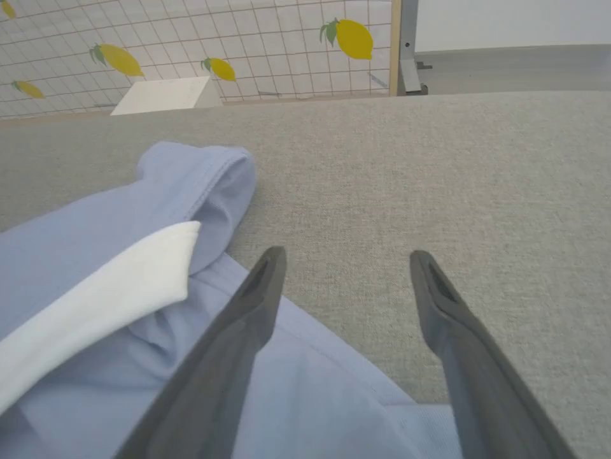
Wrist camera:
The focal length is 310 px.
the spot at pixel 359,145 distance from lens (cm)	26
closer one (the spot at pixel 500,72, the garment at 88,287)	garment at 88,287
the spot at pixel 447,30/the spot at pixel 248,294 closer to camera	spot at pixel 248,294
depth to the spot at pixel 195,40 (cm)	75
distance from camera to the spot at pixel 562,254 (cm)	18
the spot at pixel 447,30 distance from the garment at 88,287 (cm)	98
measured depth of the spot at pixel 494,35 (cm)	79
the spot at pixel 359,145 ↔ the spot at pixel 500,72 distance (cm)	87
